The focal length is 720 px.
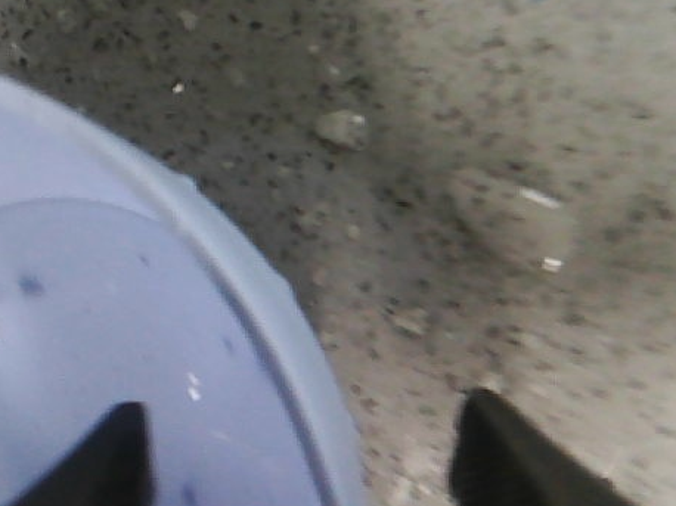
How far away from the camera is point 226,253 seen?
4.30 inches

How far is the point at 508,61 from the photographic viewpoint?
14.8 cm

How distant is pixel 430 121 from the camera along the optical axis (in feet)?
0.498

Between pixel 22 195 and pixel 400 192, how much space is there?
0.262ft

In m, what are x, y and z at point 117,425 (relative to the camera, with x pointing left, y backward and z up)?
(0.032, -0.104, -0.025)

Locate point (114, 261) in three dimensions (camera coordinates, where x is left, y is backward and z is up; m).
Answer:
(0.049, -0.155, -0.002)

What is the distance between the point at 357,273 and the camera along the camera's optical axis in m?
0.156

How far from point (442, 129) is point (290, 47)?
0.038 meters

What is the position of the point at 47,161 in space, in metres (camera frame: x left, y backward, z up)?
(0.060, -0.147, 0.019)

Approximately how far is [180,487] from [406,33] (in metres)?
0.110

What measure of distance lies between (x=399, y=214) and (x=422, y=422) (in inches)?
1.75

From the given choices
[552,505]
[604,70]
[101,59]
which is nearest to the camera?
[552,505]

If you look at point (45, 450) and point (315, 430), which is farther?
point (45, 450)

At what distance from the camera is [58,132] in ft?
0.473

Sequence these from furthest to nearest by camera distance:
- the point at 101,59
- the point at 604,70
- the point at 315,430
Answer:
the point at 101,59 > the point at 604,70 > the point at 315,430

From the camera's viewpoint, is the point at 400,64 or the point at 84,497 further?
the point at 400,64

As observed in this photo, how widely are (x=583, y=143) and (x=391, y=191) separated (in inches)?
1.53

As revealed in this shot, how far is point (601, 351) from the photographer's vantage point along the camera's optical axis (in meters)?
0.147

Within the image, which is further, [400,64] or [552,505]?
[400,64]

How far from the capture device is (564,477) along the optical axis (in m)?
0.088

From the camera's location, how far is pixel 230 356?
0.153 m

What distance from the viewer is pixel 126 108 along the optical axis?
0.166 metres
